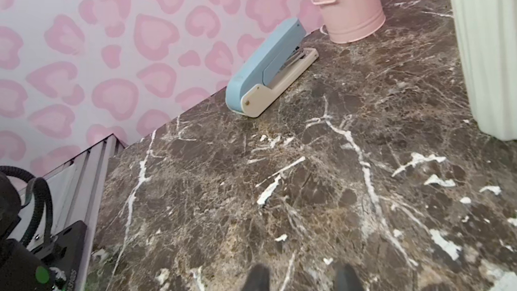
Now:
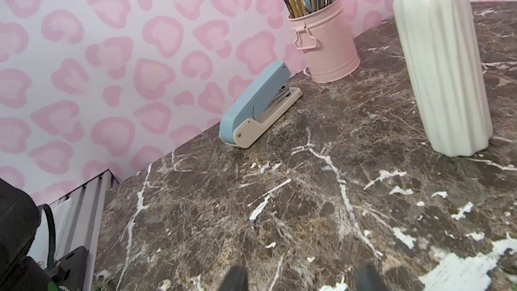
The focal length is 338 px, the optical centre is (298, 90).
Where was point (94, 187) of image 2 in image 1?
[98, 152]
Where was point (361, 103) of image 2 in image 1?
[388, 68]
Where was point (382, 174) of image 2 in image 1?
[415, 159]
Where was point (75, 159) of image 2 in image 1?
[77, 123]
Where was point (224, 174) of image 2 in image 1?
[231, 146]
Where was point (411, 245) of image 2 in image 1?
[455, 256]
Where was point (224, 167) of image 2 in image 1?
[230, 138]
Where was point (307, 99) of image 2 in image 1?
[324, 62]
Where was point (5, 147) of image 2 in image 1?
[2, 111]
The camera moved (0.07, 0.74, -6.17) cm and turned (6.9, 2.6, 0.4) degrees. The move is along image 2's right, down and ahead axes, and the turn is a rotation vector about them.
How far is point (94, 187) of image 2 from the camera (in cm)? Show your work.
Same point in image 1: (98, 152)
Lens distortion: small, but non-square pixels can throw off triangulation
Depth by eye ≈ 59.2 cm
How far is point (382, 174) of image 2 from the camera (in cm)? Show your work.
Same point in image 1: (415, 159)
Lens distortion: small, but non-square pixels can throw off triangulation
Depth by eye ≈ 33.7 cm
